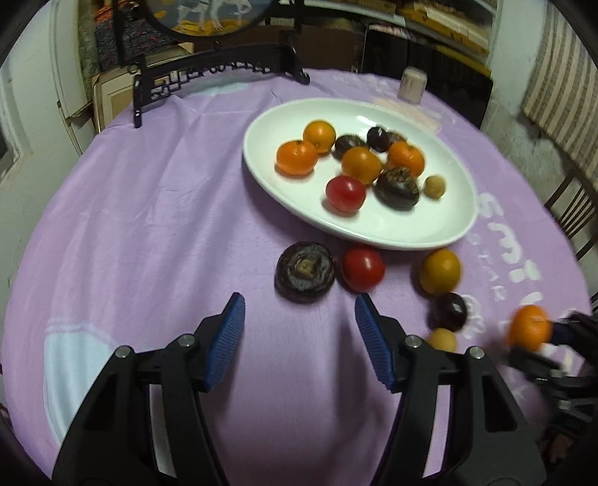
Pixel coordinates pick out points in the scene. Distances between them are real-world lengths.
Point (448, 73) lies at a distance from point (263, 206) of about one thousand six hundred ninety-eight millimetres.
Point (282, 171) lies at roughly two hundred eleven millimetres from the camera.
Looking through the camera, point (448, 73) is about nine hundred ninety-five millimetres away.
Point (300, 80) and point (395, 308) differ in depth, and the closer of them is point (395, 308).
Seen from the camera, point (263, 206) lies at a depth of one hundred ninety-one millimetres.
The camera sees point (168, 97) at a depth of three hundred sixty millimetres.
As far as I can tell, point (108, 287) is one hundred thirty-one millimetres from the camera.
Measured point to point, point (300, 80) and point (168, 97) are two hundred ninety-nine millimetres apart.
